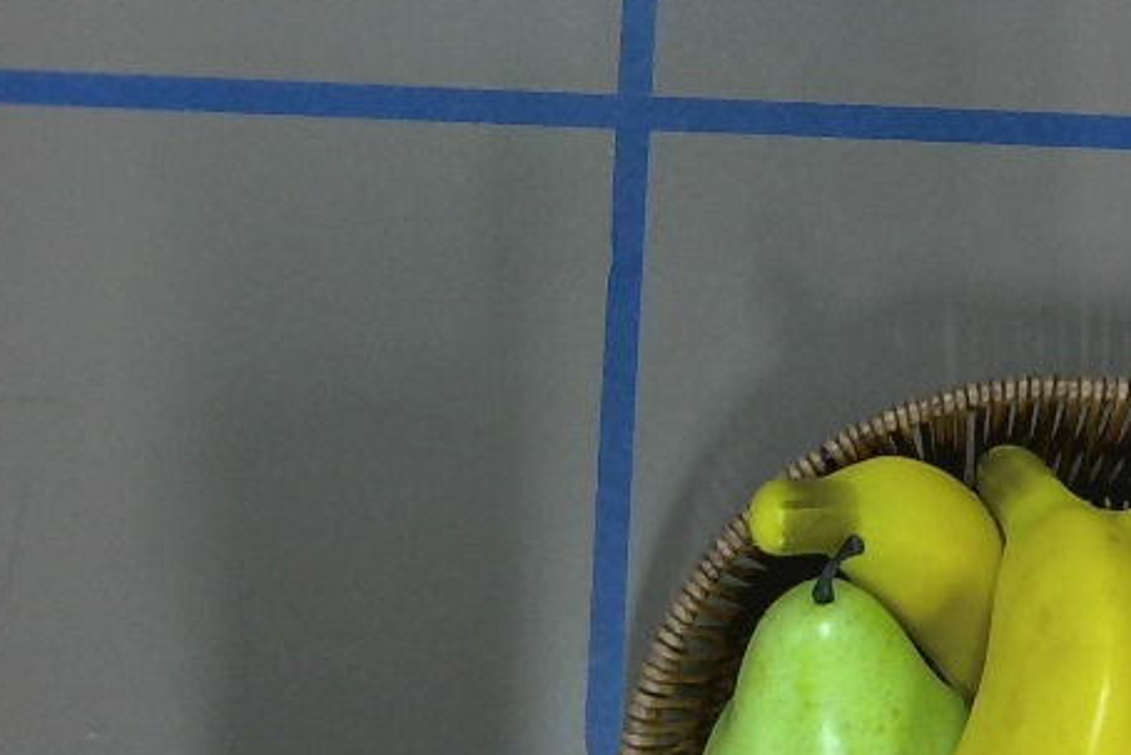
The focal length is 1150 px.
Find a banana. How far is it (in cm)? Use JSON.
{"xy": [930, 561], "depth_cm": 27.6}
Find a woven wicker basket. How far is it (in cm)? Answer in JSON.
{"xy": [1124, 439], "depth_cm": 31.3}
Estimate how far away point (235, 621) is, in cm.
33.1
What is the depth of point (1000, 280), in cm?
34.1
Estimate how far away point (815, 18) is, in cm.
34.3
